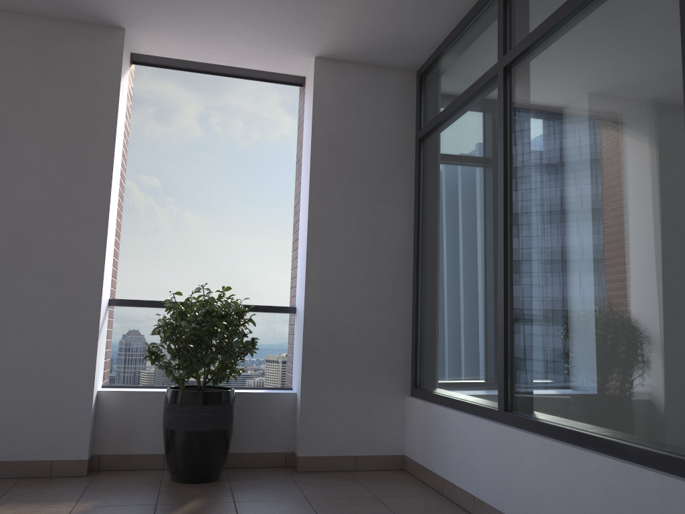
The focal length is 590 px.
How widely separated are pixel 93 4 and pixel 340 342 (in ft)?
8.80

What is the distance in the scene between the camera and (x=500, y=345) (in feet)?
9.84

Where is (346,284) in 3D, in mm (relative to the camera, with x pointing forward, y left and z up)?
(4155, -30, -194)

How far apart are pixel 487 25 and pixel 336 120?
4.20 feet

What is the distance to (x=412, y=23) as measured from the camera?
381 cm

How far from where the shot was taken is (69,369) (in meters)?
3.66

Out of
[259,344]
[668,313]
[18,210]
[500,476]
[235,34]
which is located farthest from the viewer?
[259,344]

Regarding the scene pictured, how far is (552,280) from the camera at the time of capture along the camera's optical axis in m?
2.64

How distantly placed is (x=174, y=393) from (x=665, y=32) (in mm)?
3064

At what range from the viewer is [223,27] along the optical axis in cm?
394

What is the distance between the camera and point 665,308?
200 centimetres

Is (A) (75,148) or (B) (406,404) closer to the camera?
(A) (75,148)

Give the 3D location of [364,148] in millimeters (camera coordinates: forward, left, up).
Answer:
(4312, -163, 790)

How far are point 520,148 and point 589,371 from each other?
46.7 inches

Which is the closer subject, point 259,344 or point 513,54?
point 513,54

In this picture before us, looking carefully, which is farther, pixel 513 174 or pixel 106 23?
pixel 106 23

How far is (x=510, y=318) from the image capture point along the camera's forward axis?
117 inches

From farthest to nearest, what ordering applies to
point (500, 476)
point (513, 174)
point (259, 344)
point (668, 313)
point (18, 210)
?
point (259, 344), point (18, 210), point (513, 174), point (500, 476), point (668, 313)

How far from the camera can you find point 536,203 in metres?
2.81

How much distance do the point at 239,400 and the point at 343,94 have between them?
2.29 metres

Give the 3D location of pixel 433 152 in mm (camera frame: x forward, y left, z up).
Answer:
(4113, -633, 721)

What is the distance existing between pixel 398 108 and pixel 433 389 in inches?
80.9

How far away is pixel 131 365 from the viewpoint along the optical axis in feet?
13.4
